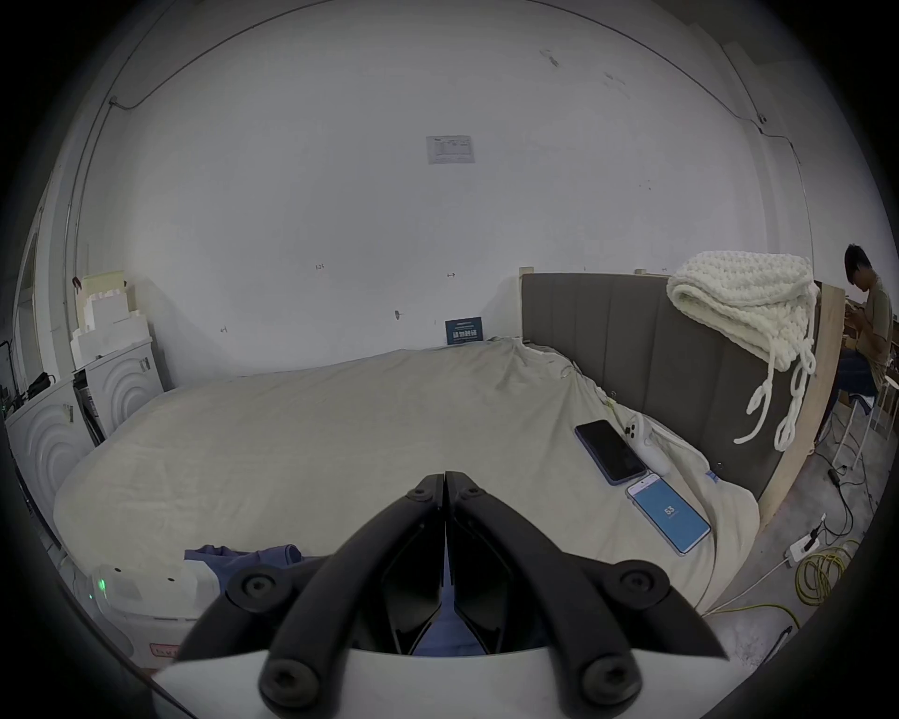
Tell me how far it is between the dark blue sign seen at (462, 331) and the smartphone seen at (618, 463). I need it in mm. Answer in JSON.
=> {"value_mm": 989}
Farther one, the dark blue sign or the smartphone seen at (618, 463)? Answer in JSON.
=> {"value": "dark blue sign"}
